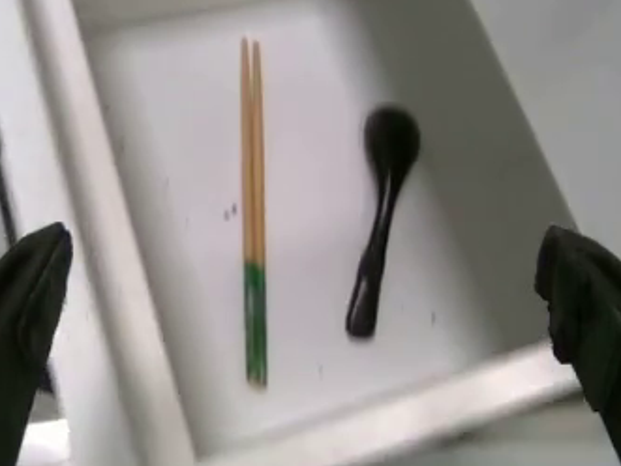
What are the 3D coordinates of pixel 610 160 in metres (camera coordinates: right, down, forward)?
(0.096, -0.023, 0.203)

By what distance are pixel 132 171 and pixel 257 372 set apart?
153mm

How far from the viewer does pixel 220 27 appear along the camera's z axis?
0.420 metres

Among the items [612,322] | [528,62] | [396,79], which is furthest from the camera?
[396,79]

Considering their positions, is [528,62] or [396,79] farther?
[396,79]

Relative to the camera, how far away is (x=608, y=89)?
0.647 ft

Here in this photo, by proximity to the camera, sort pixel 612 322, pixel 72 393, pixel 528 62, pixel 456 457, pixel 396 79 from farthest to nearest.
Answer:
1. pixel 396 79
2. pixel 456 457
3. pixel 528 62
4. pixel 72 393
5. pixel 612 322

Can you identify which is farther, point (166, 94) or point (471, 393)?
point (166, 94)

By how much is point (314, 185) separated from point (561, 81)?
0.202 meters

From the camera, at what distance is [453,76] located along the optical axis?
44.1 cm

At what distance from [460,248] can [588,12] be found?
8.51 inches

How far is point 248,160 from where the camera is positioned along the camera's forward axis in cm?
39.3

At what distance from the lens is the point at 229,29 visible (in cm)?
42.1

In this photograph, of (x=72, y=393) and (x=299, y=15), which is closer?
(x=72, y=393)

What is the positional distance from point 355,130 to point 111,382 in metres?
0.274

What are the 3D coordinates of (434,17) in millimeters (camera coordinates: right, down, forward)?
(88, -155, 452)

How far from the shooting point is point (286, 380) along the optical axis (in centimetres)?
35.4

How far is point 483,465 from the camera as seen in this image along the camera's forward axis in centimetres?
32.6

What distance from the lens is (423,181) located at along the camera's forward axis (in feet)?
1.349

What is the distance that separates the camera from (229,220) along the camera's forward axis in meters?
0.382

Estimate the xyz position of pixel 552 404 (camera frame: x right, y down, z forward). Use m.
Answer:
(0.109, 0.079, 0.281)

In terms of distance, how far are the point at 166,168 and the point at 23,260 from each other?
11.55 inches

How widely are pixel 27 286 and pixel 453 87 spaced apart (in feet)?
1.269
